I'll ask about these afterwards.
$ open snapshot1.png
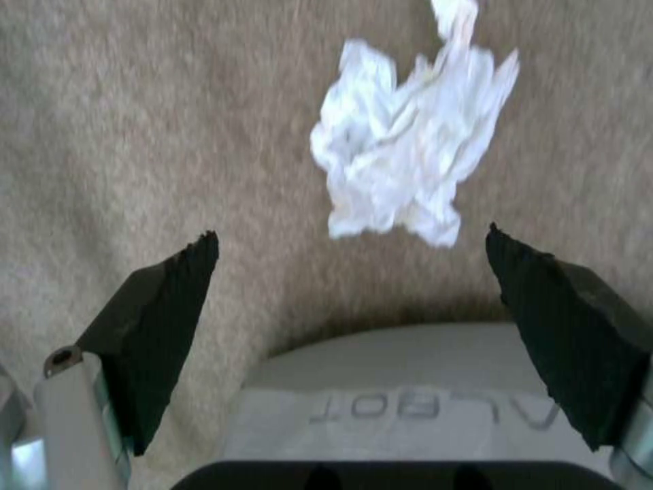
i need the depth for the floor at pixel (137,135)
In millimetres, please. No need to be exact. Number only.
234

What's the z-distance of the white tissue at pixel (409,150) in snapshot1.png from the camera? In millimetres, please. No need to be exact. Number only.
167

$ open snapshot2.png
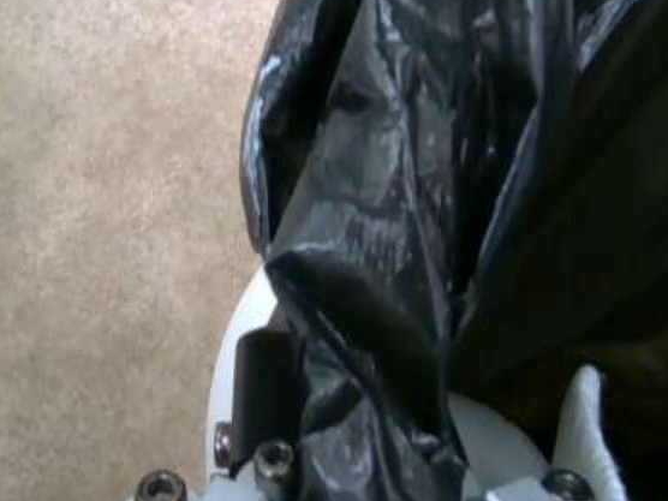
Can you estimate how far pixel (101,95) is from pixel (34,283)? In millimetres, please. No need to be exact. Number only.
194

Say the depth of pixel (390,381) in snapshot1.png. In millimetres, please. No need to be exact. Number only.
179

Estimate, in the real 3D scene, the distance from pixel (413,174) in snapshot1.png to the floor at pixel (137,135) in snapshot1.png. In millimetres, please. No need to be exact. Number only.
193

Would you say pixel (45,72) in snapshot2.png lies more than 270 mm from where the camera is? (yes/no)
yes

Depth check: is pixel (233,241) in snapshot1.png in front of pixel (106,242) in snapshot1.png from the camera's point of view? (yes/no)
yes

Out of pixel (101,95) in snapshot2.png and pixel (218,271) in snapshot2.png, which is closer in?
pixel (218,271) in snapshot2.png

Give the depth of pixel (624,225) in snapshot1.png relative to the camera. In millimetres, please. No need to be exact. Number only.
174

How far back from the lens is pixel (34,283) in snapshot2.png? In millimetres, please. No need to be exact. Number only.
467

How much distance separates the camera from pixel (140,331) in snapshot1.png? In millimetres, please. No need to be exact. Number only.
78

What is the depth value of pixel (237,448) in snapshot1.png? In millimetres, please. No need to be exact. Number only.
193

